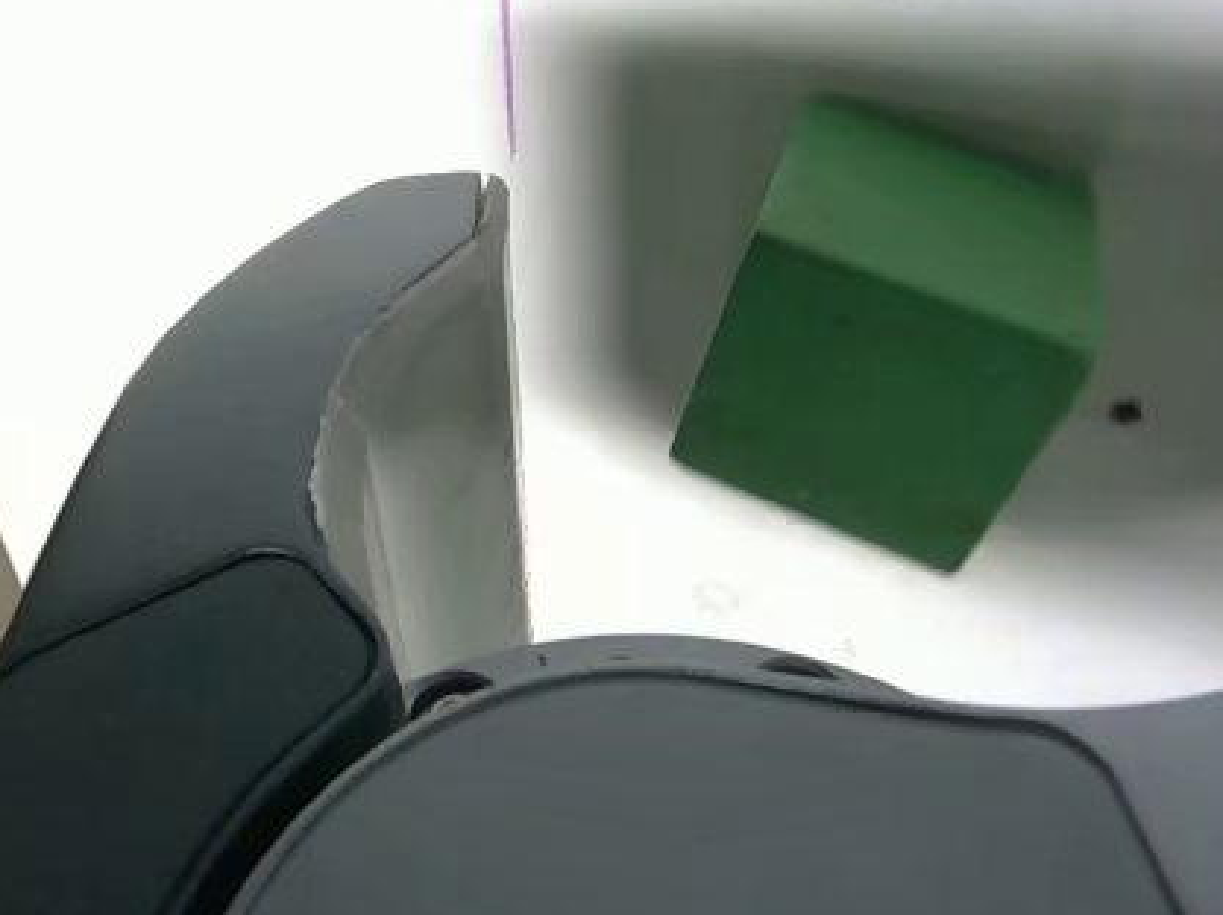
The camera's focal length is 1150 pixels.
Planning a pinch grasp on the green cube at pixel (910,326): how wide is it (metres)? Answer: 0.040
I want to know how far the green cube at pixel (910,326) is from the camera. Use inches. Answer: 5.2
